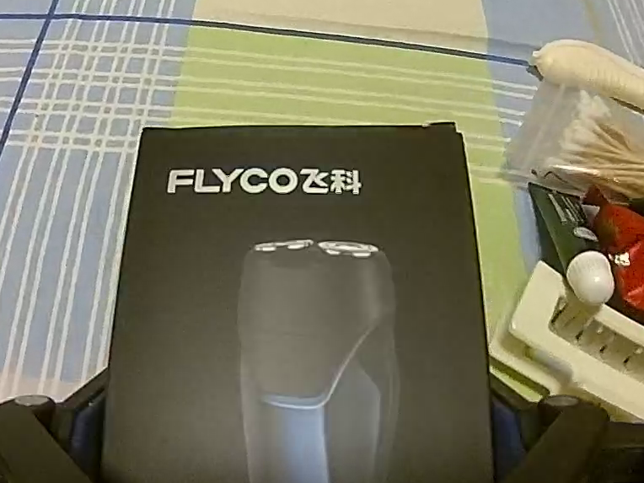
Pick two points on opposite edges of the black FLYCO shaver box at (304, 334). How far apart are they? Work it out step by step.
Actual size: about 7.4 cm
Edge pixels: (113, 337), (484, 332)
Apparent size = sqrt((484 - 113)^2 + (337 - 332)^2) = 371 px
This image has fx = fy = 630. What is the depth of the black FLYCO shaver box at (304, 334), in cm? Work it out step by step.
Distance from the camera = focal length * actual size / apparent size = 630 * 7.4 / 371 = 12.6 cm
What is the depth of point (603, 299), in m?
0.190
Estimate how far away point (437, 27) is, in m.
0.300
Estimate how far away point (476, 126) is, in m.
0.274
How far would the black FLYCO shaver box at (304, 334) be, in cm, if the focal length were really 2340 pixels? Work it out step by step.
Distance from the camera = focal length * actual size / apparent size = 2340 * 7.4 / 371 = 46.7 cm
